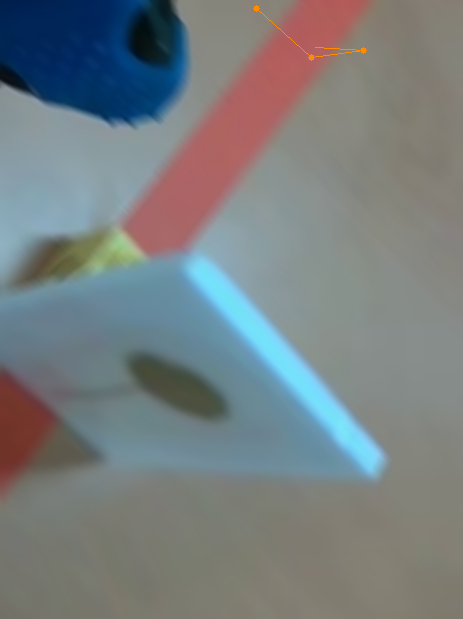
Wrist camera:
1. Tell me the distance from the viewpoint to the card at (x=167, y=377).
0.172 m from the camera.
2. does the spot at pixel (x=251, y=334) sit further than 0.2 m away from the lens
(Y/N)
N
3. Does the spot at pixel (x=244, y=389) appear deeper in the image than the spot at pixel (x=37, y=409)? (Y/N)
N
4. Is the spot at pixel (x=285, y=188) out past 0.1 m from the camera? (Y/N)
Y
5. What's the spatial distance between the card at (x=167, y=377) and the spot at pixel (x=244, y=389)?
Straight line: 0.019 m.
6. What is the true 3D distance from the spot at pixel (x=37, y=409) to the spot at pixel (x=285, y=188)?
It's about 0.105 m.
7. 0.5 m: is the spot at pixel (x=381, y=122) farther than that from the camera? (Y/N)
N
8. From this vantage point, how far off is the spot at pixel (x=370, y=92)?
I'd say 0.300 m.
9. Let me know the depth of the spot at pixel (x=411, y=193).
Roughly 0.313 m from the viewpoint.
